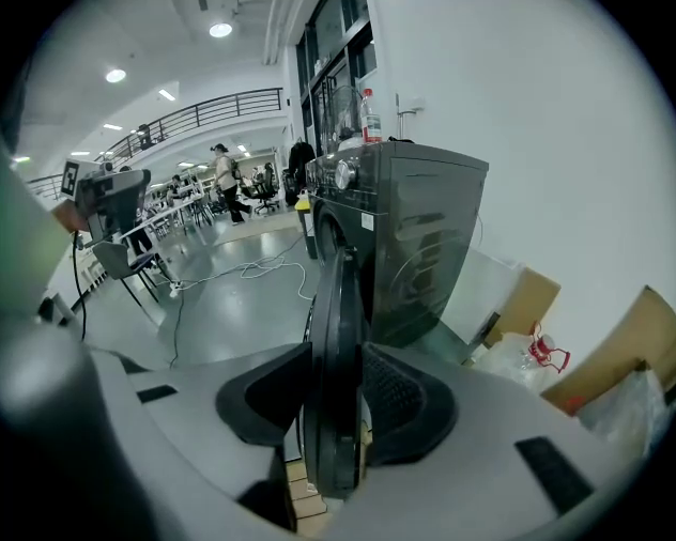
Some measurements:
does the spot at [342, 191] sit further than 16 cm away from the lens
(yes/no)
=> Yes
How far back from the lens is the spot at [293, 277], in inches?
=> 55.8 in
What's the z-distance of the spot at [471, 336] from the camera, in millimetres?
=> 659 mm
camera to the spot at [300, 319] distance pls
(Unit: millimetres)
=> 1039 mm
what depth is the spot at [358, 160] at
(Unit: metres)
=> 0.284 m
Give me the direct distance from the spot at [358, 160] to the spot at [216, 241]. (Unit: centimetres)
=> 304.0 cm
